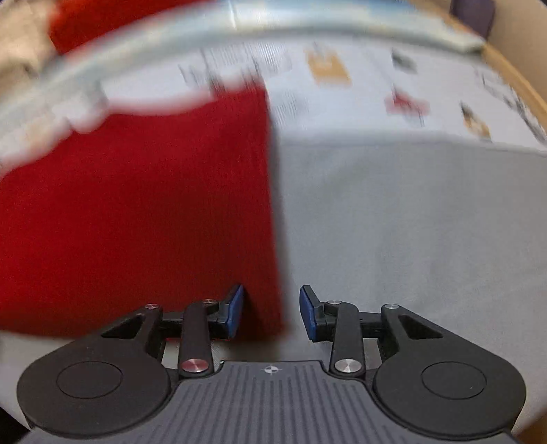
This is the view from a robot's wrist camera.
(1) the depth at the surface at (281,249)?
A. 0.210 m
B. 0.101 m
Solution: A
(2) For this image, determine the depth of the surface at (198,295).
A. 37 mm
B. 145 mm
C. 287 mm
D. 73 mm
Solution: B
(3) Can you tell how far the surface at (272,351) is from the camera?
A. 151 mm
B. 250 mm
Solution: A
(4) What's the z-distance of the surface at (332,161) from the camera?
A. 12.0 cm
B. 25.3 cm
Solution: B
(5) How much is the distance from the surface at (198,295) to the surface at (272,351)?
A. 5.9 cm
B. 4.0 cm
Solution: A
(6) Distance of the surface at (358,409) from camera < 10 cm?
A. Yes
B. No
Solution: A
